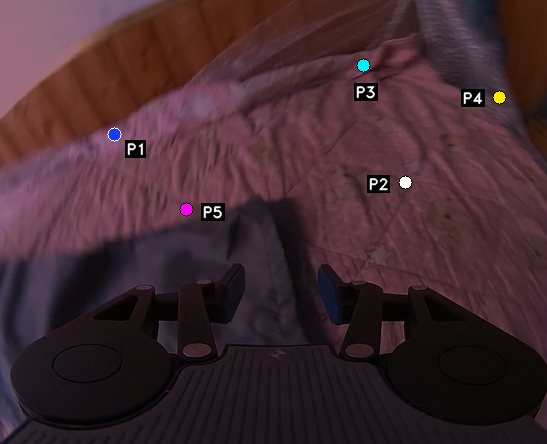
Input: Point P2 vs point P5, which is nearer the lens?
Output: Point P2.
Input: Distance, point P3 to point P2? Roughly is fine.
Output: 0.26 m.
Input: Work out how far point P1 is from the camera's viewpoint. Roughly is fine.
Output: 0.39 m.
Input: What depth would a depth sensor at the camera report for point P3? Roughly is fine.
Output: 0.38 m.
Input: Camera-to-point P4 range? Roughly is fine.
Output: 0.30 m.
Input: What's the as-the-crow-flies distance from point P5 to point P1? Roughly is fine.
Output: 0.24 m.
